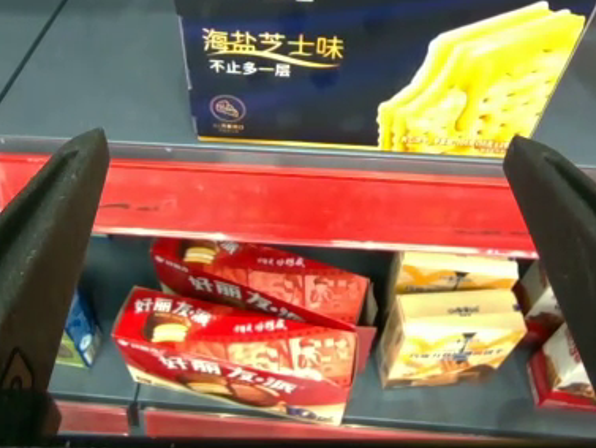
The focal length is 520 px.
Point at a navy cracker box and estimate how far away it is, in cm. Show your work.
Location: (383, 19)
Edge pixels: (181, 19), (581, 37)
Span in pixels = sqrt((581 - 181)**2 + (37 - 19)**2) = 400 px
Actual span ~ 15.2 cm
Distance = focal length * actual span / span in pixels = 520 * 15.2 / 400 = 19.8 cm
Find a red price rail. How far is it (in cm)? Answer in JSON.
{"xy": [316, 197], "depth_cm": 24.5}
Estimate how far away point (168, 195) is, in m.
0.25
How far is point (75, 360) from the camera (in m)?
0.56
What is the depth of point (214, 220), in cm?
25.5
